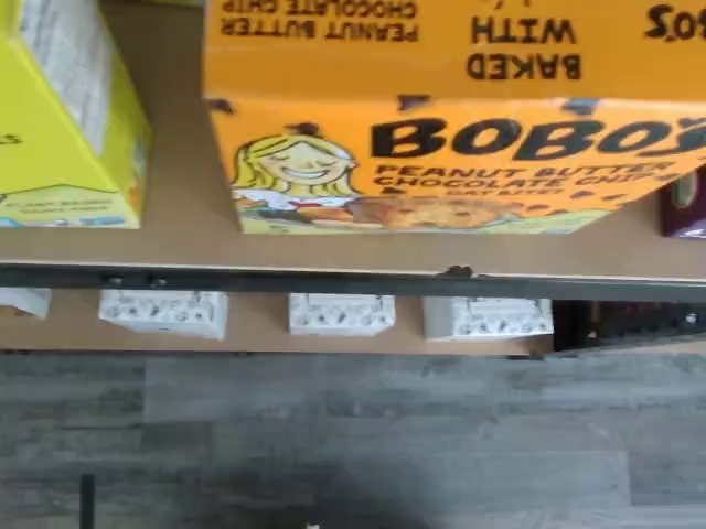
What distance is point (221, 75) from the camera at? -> ~0.16 m
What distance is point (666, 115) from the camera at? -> ~0.17 m
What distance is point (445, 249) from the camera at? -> ~0.31 m
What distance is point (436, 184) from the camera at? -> ~0.22 m
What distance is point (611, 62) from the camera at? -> ~0.17 m
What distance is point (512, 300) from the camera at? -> ~0.78 m
